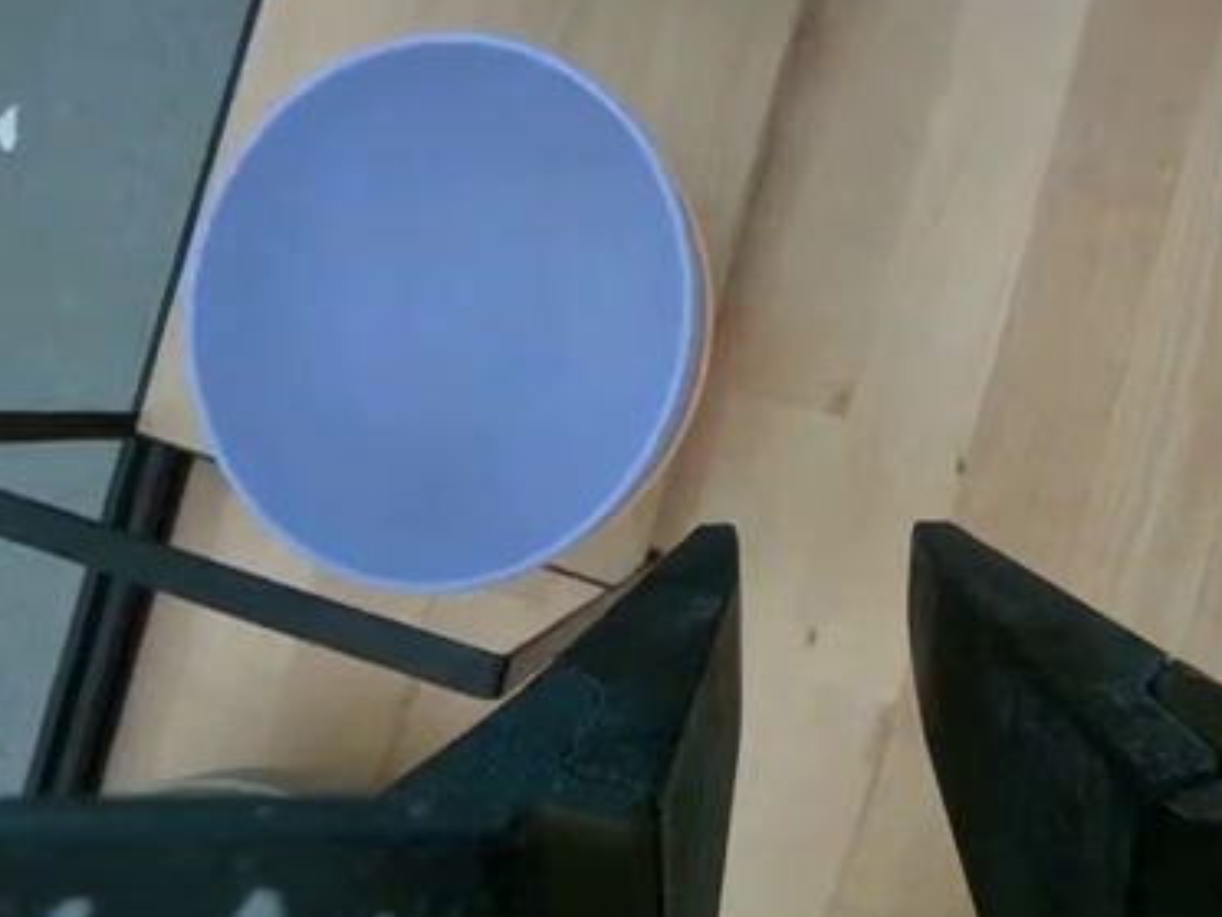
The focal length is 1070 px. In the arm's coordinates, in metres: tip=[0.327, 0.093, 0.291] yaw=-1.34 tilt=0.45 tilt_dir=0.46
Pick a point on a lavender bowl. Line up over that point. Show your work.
Lavender bowl: at (448, 304)
Going straight down, the gripper lands at: (861, 503)
Offset right in the picture ≈ -0.124 m
Offset up in the picture ≈ 0.062 m
Picture right, in the arm's axes = (cos(yaw), sin(yaw)) = (cos(-1.34), sin(-1.34)) = (0.229, -0.973)
Picture up, in the arm's axes = (-sin(yaw), cos(yaw)) = (0.973, 0.229)
Move = offset right × picture right + offset up × picture up = -0.124 × (0.229, -0.973) + 0.062 × (0.973, 0.229) = (0.032, 0.135) m
New position = tip + move = (0.327, 0.093) + (0.032, 0.135) = (0.359, 0.228) m
Distance to move = √(0.032² + 0.135²) = 0.139 m
Lined up before the move (within 0.02 m)? 0.139 ≥ 0.02, so no
